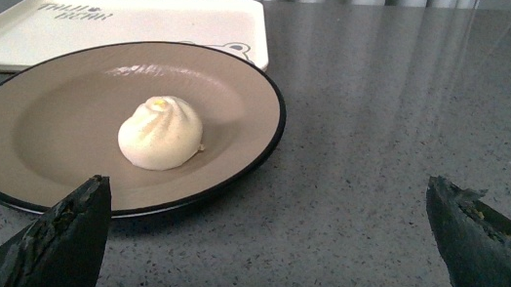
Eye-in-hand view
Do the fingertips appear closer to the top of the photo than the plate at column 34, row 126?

No.

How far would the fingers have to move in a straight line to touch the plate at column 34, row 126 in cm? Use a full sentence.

Measured at the fingertips, my distance to the plate is 24.4 cm.

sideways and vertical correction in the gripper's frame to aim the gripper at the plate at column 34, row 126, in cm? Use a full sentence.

To line the gripper up with the plate at column 34, row 126 in its own frame, it should move 15.5 cm to the left and 9.2 cm down.

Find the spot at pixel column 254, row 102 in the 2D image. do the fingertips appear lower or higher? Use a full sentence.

In the 2D image, the fingertips appear lower than the spot at pixel column 254, row 102.

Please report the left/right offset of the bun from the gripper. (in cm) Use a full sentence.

The arm's lateral step to align the jaws with the bun is 5.2 cm to the left.

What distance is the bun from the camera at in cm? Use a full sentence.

The bun appears at a camera distance of 24.6 cm.

